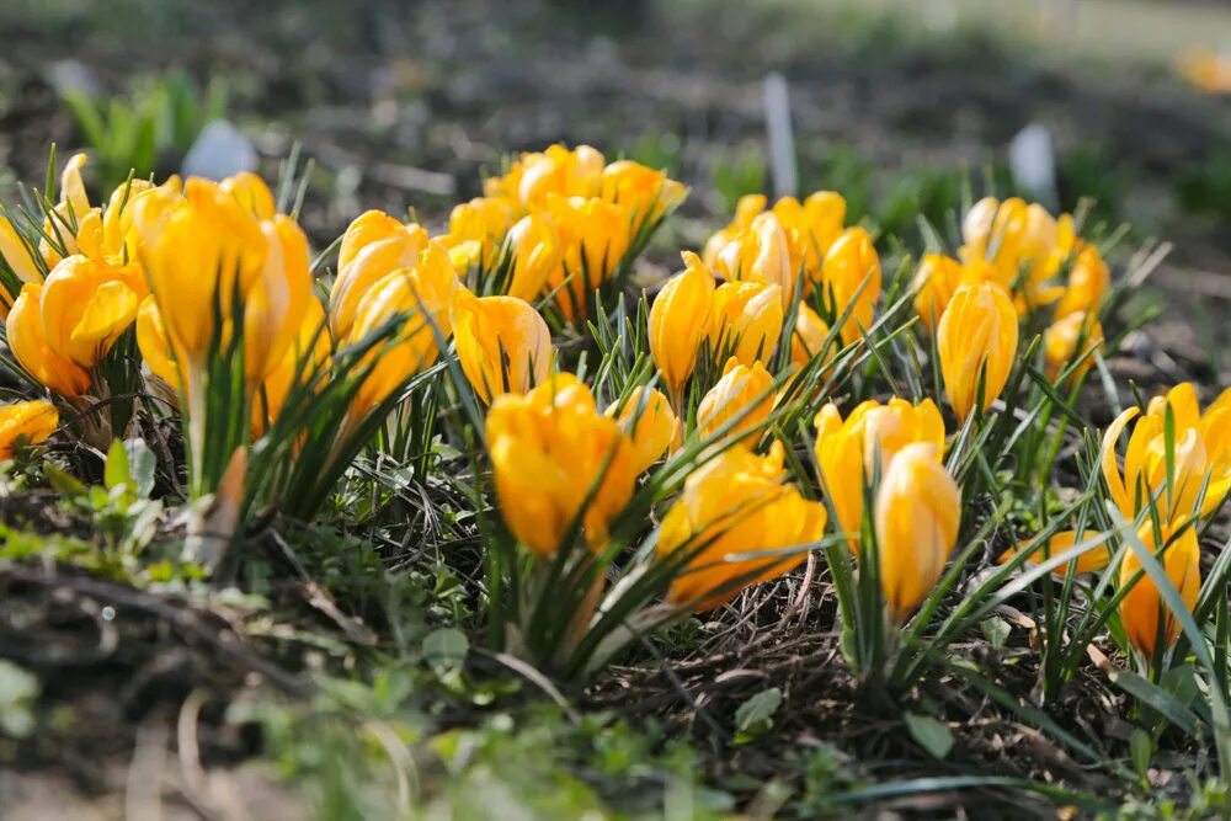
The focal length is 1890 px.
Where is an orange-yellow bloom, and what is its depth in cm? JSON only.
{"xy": [558, 465], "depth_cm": 44.8}
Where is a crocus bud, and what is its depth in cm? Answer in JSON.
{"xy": [204, 266], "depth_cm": 44.9}
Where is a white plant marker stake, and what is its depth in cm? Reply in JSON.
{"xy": [781, 137], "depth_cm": 103.1}
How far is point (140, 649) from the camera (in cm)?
44.6
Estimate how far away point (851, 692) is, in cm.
52.4
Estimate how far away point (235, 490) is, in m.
0.463
